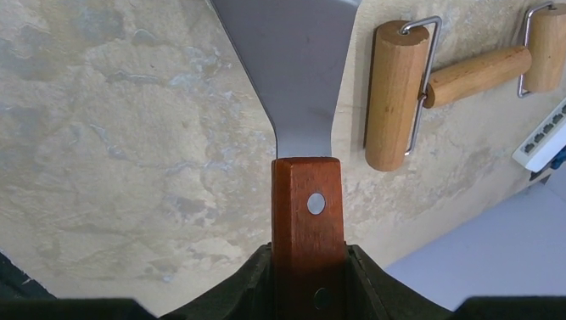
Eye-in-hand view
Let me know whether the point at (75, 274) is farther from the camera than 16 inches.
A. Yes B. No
B
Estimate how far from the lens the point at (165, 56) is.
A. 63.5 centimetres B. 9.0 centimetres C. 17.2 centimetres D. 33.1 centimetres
C
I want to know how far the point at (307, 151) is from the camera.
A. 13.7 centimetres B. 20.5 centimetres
A
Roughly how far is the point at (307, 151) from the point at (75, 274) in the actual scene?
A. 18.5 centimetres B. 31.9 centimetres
A
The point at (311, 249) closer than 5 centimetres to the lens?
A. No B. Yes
A
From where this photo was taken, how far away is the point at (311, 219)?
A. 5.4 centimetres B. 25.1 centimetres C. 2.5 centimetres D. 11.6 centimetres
D
